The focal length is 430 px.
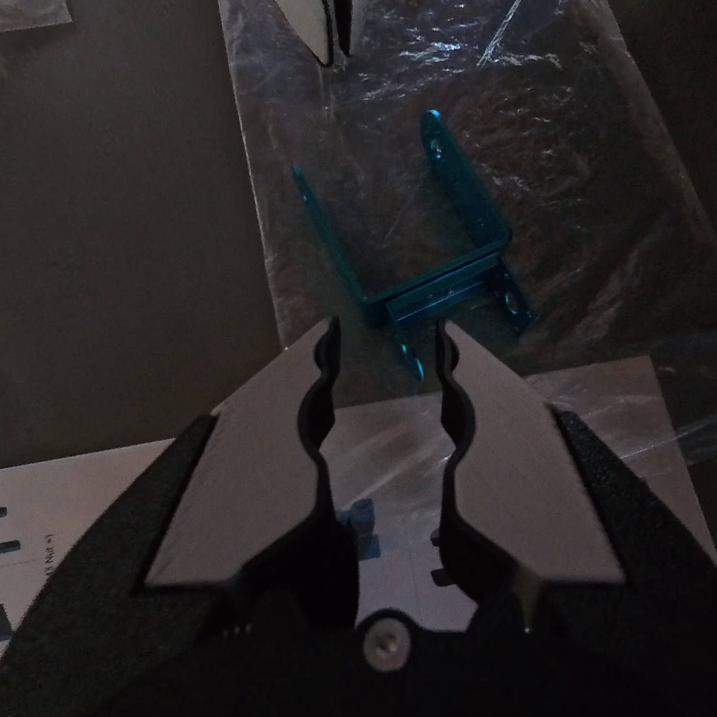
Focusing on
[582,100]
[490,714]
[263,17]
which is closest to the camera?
[490,714]

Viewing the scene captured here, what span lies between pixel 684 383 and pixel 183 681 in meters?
0.173

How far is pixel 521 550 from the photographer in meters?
0.064

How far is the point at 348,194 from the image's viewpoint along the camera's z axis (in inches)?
7.00

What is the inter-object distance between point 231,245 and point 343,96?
0.271 feet

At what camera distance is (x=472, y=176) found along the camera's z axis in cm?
15.0

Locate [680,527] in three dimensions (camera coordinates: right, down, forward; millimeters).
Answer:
(52, 27, 65)

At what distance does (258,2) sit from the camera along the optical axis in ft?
0.673

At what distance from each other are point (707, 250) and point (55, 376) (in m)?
0.252

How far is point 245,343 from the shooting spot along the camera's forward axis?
0.539 feet

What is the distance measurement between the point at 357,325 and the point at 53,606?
119 mm

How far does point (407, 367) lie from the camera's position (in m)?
0.156

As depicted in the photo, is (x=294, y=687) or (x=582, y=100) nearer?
(x=294, y=687)

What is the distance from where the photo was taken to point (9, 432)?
16.1 cm

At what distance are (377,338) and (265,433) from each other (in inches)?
3.15

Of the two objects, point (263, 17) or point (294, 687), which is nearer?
point (294, 687)

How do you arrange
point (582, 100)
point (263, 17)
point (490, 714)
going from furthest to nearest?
point (263, 17)
point (582, 100)
point (490, 714)

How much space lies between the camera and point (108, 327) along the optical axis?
16.9cm

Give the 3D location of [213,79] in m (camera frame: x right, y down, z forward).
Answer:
(-0.062, -0.121, 0.196)

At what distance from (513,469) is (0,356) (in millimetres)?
182

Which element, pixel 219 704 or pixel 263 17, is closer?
pixel 219 704

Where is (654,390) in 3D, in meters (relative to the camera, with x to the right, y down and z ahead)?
(0.109, 0.012, 0.149)

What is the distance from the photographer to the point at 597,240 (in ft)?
0.544
